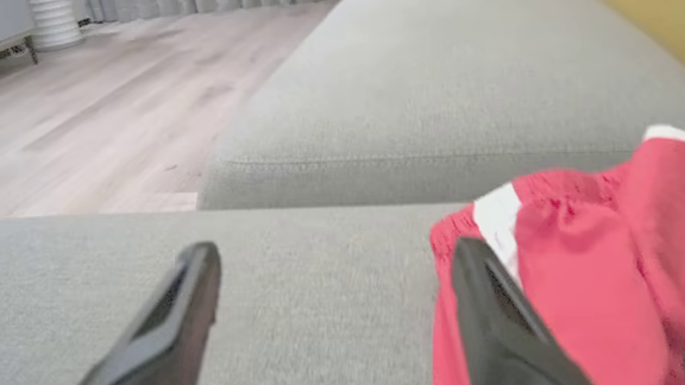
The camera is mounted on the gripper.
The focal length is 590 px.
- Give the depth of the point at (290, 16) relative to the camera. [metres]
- approximately 3.214 m
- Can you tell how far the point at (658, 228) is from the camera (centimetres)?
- approximately 23.4 cm
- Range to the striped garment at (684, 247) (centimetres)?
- approximately 23.7 cm
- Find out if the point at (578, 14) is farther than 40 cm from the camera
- yes
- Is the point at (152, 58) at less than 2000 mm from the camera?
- no
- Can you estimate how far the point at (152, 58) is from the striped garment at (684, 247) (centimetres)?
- approximately 271.2 cm
